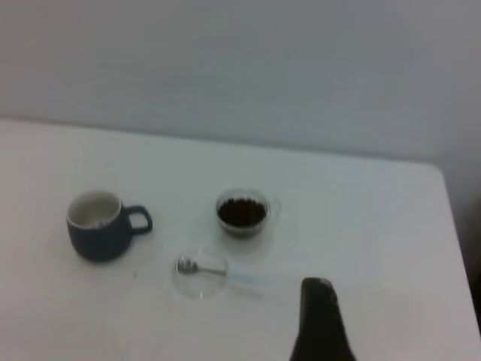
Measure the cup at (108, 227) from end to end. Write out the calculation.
Real size ≈ 10.7 cm
Edges: (82, 194), (126, 249)
Size in pixels = √((126 - 82)² + (249 - 194)²) = 70 px
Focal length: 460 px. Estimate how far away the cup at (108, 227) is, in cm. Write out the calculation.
Depth = focal length × real size / size in pixels = 460 × 10.7 / 70 = 70.3 cm
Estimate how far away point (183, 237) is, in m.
0.748
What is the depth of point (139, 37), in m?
0.786
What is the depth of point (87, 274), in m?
0.696
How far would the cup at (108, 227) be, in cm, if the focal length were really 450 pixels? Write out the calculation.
Depth = focal length × real size / size in pixels = 450 × 10.7 / 70 = 68.8 cm
